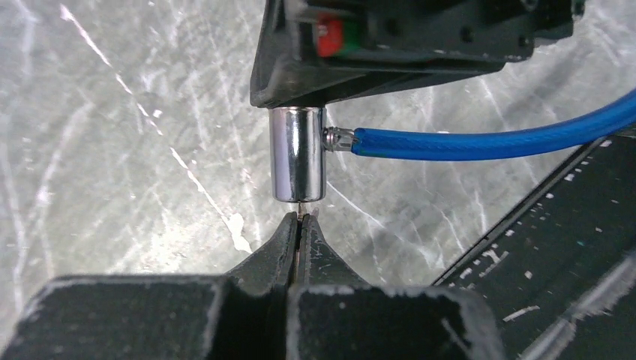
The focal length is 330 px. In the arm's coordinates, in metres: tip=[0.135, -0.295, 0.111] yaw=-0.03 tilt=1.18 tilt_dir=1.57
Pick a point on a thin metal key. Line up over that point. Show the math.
Thin metal key: at (300, 214)
Spot straight below the gripper: (319, 242)
Gap right in the image: about 0.000 m
Gap up in the image: about 0.001 m
Image right, in the arm's axes = (cos(yaw), sin(yaw)) = (cos(-0.03), sin(-0.03)) = (1.000, -0.030)
Image up, in the arm's axes = (-sin(yaw), cos(yaw)) = (0.030, 1.000)
Move = gap right * image right + gap up * image up = 0.000 * (1.000, -0.030) + 0.001 * (0.030, 1.000) = (0.000, 0.001) m
Goal = tip + move = (0.135, -0.295) + (0.000, 0.001) = (0.135, -0.294) m
Length of the move = sqrt(0.000^2 + 0.001^2) = 0.001 m
Lined up before moving (within 0.02 m)? 0.001 < 0.02, so yes
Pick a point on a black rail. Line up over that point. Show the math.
Black rail: at (540, 226)
Spot straight below the gripper: (319, 242)
Gap right in the image: about 0.157 m
Gap up in the image: about 0.012 m
Image right, in the arm's axes = (cos(yaw), sin(yaw)) = (cos(-0.03), sin(-0.03)) = (1.000, -0.030)
Image up, in the arm's axes = (-sin(yaw), cos(yaw)) = (0.030, 1.000)
Move = gap right * image right + gap up * image up = 0.157 * (1.000, -0.030) + 0.012 * (0.030, 1.000) = (0.157, 0.007) m
Goal = tip + move = (0.135, -0.295) + (0.157, 0.007) = (0.292, -0.288) m
Length of the move = sqrt(0.157^2 + 0.007^2) = 0.157 m
Lined up before moving (within 0.02 m)? 0.157 >= 0.02, so no
